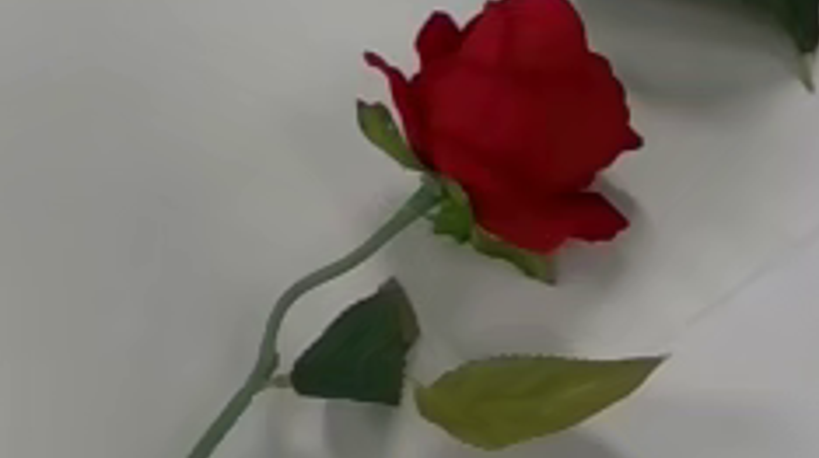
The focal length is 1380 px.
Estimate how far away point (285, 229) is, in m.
0.497
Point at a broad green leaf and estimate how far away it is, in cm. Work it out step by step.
Pixel: (484, 400)
Endpoints: (418, 403), (614, 403)
Apparent size = 614 − 418 = 196 px
True size ≈ 5.6 cm
Distance = focal length × true size / apparent size = 1380 × 5.6 / 196 = 39.4 cm
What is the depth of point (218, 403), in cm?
46.0
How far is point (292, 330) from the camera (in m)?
0.469
